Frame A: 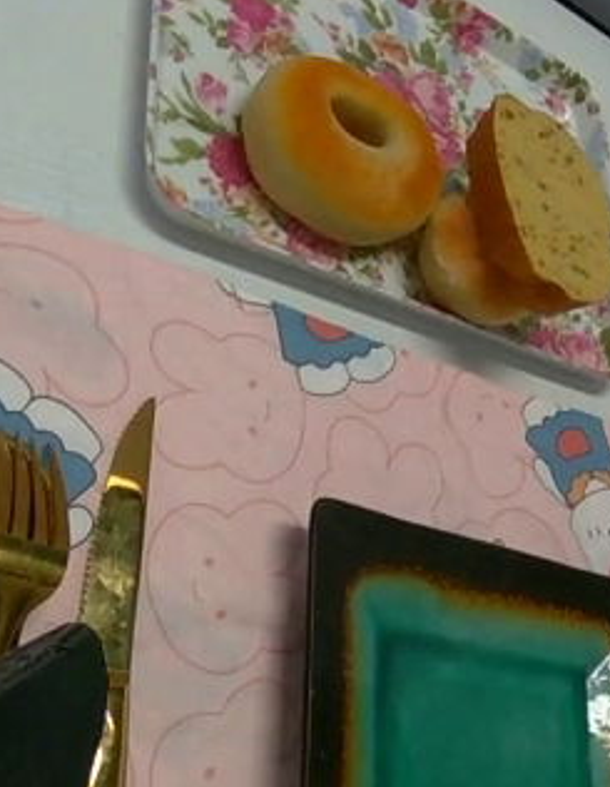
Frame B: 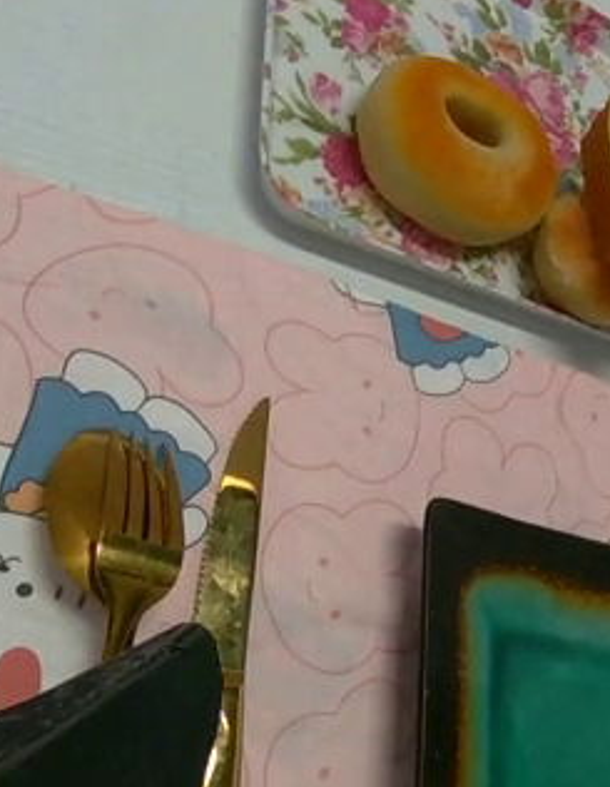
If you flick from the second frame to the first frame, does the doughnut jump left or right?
left
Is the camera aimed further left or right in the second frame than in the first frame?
left
